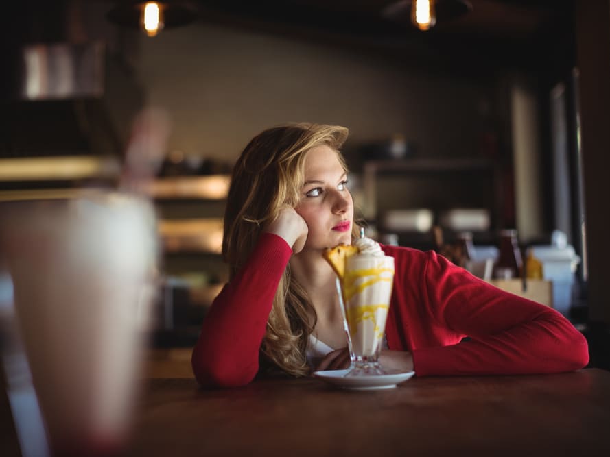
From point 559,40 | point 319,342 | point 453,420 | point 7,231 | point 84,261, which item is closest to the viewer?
point 453,420

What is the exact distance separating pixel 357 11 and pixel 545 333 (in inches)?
174

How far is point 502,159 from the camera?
5320 mm

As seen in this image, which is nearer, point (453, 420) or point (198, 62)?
point (453, 420)

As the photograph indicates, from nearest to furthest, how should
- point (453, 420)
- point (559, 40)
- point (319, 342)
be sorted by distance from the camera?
point (453, 420), point (319, 342), point (559, 40)

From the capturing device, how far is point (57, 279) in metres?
4.21

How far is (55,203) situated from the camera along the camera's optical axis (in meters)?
3.89

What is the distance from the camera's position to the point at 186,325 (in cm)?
439

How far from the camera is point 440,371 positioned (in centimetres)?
122

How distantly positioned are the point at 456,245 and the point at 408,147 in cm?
308

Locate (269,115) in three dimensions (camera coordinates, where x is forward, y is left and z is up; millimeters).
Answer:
(6067, 343, 1089)

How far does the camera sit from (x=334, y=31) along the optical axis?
19.0 ft

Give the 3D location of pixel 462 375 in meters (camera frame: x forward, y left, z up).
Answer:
(1.23, -0.31, -0.29)

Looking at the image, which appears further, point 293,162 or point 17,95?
point 17,95

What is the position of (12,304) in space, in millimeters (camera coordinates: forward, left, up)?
(3662, 1704, -444)

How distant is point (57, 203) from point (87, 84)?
1.46 m

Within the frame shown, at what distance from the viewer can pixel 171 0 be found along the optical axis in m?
2.63

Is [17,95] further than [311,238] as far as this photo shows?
Yes

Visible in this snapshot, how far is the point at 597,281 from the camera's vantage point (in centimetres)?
235

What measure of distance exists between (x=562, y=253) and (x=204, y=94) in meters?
4.34

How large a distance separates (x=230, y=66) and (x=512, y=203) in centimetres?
295

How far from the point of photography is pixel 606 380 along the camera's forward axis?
1.13m

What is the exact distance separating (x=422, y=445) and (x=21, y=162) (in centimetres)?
573
